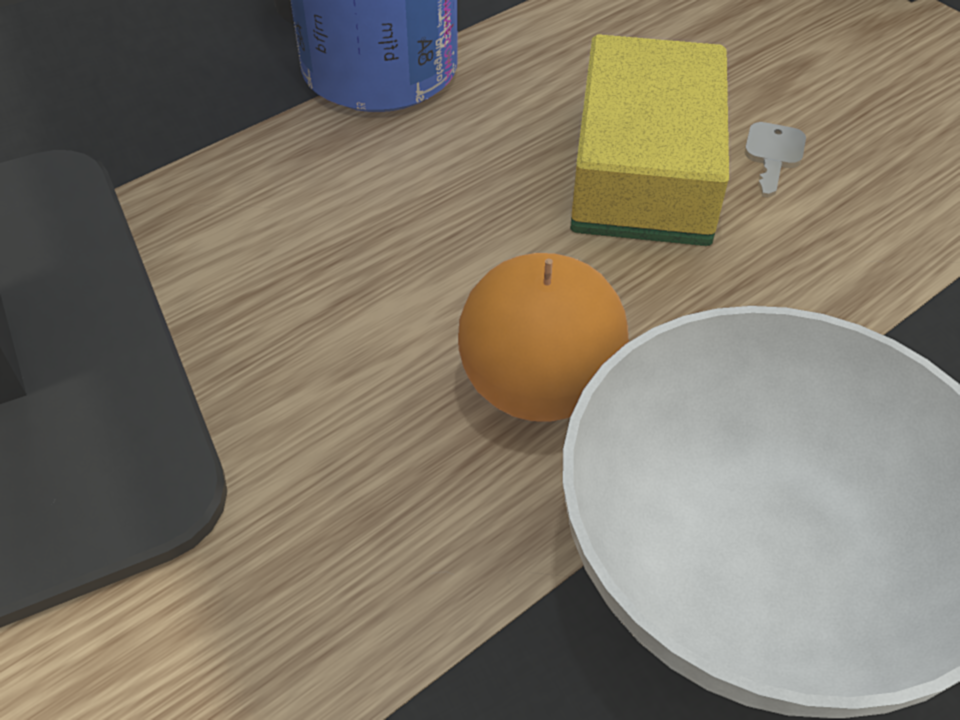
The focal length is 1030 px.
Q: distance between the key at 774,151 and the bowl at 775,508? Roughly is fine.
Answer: Best guess: 19 cm.
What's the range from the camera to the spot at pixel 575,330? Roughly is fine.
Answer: Its depth is about 34 cm.
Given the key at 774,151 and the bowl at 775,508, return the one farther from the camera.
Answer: My answer is the key.
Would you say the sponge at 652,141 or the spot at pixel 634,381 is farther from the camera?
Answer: The sponge at 652,141.
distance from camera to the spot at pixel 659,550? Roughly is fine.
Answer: I'd say 34 cm.
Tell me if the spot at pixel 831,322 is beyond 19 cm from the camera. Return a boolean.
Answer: True
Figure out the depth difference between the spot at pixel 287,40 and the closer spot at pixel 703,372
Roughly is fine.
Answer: About 17 cm.
